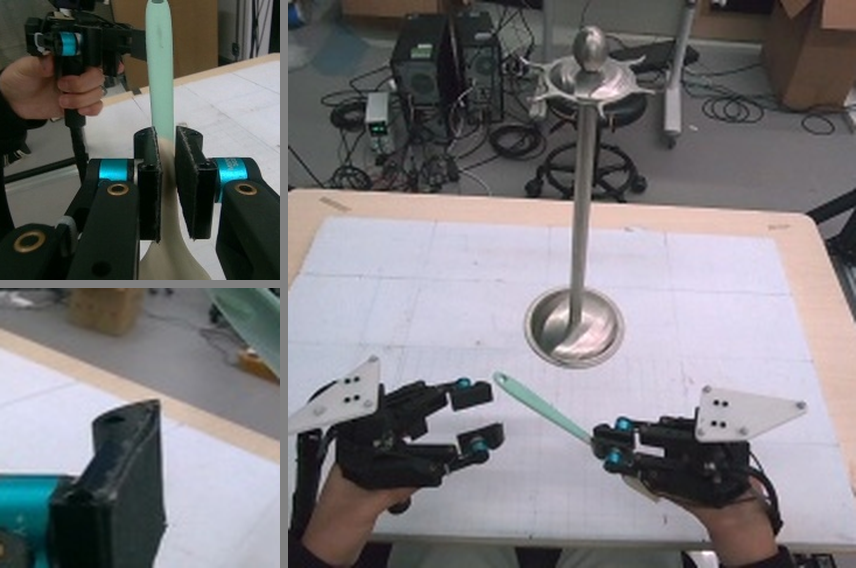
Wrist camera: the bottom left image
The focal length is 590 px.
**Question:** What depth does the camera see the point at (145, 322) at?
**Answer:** 133.3 in

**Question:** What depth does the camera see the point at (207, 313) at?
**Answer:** 149.2 in

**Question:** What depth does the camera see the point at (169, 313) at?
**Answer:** 144.0 in

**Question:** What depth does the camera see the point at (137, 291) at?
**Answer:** 121.6 in

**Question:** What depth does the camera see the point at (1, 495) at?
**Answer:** 3.3 in

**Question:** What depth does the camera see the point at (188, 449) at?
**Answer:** 21.5 in

